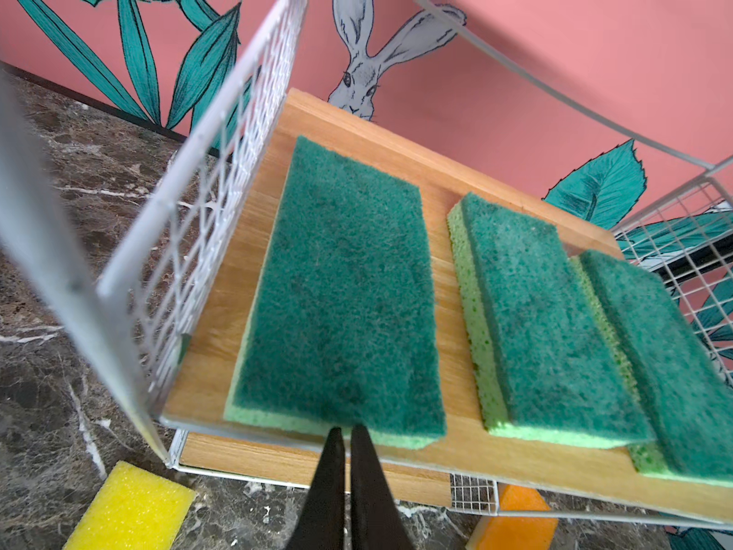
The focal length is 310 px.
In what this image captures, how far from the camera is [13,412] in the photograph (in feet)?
0.792

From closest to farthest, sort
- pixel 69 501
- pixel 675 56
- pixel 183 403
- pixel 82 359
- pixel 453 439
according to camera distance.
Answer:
pixel 183 403 → pixel 453 439 → pixel 69 501 → pixel 82 359 → pixel 675 56

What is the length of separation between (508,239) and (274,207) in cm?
12.6

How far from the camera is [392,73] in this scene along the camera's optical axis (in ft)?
1.300

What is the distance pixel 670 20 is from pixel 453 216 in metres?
0.386

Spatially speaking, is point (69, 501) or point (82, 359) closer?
point (69, 501)

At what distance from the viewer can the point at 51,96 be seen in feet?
1.230

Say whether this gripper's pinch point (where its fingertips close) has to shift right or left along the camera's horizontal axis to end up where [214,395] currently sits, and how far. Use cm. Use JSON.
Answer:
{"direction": "left", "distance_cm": 4.2}

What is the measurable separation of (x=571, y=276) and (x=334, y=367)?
152 mm

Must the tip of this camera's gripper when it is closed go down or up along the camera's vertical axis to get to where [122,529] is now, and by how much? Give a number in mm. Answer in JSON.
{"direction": "down", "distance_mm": 137}

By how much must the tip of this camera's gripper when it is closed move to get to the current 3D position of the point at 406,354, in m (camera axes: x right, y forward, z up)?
(0.022, 0.017, 0.022)

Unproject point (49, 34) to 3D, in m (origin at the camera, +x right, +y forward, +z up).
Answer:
(-0.409, 0.360, 0.291)

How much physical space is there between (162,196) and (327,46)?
410 mm

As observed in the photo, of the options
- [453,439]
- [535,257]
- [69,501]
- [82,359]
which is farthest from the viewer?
[82,359]

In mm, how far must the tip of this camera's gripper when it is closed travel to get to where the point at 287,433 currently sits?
18

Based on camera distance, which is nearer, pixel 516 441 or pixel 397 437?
pixel 397 437

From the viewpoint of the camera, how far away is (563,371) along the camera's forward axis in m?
0.141

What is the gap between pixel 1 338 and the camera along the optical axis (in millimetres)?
256

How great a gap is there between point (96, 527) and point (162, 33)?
483 millimetres

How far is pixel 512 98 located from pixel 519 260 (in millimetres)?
344

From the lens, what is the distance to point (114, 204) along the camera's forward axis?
353 millimetres

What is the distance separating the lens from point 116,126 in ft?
1.310

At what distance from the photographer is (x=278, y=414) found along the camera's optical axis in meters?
0.088

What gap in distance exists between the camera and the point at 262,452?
0.300 meters

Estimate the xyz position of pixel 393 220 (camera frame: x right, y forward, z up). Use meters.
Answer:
(0.012, 0.147, 0.024)

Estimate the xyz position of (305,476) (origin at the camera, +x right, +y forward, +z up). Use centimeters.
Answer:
(-6.1, 30.8, -18.7)
